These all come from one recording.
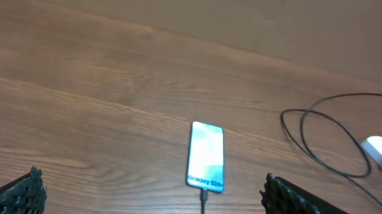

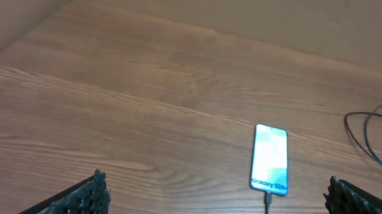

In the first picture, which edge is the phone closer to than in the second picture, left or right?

left

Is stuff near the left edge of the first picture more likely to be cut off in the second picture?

no

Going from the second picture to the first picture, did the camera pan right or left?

right

